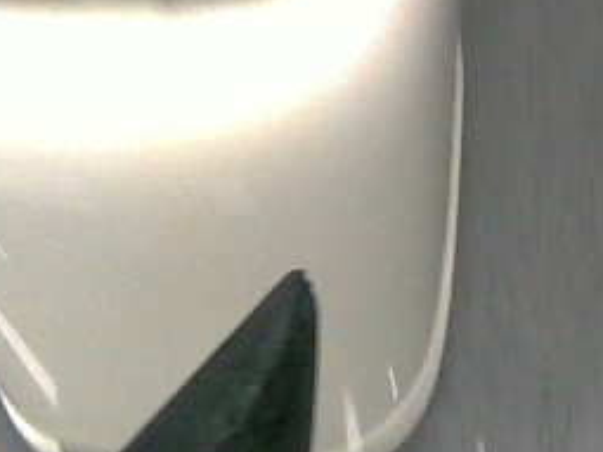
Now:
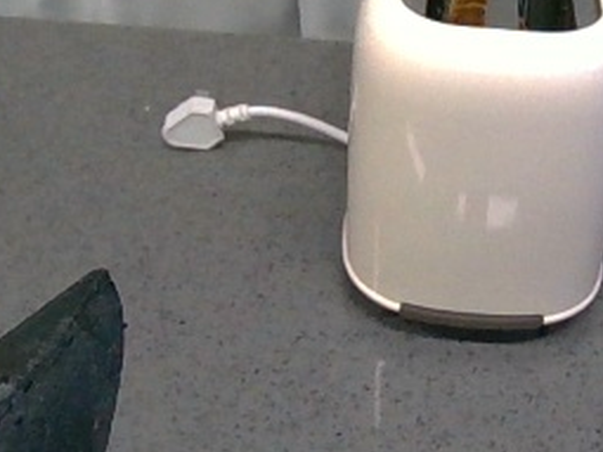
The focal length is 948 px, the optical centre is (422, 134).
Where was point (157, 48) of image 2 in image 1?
out of view
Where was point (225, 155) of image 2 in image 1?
out of view
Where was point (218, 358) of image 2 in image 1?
out of view
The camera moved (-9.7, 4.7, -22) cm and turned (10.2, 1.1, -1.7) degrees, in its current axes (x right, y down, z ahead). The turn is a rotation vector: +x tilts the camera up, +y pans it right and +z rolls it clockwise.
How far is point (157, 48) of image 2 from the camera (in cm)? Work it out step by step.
Match in image 1: out of view, so can't triangulate
Depth by eye ≈ 70.9 cm
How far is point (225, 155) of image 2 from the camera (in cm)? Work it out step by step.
Match in image 1: out of view, so can't triangulate
Depth by eye ≈ 59.7 cm
